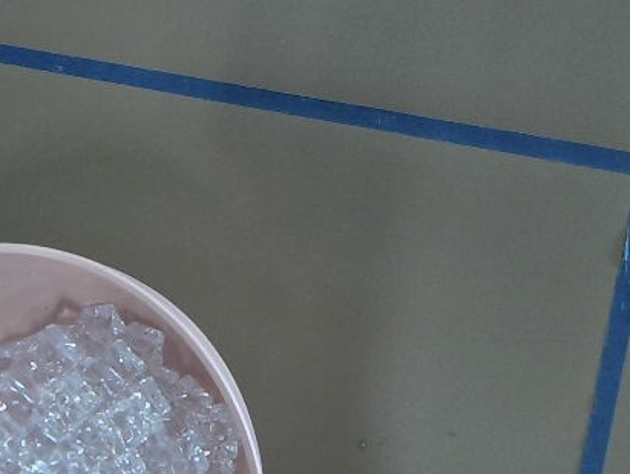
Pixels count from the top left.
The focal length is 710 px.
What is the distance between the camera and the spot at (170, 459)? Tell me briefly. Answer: It's roughly 311 mm from the lens.
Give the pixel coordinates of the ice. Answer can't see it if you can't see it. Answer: (62, 450)
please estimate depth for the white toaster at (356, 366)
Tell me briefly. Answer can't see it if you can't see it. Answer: can't see it
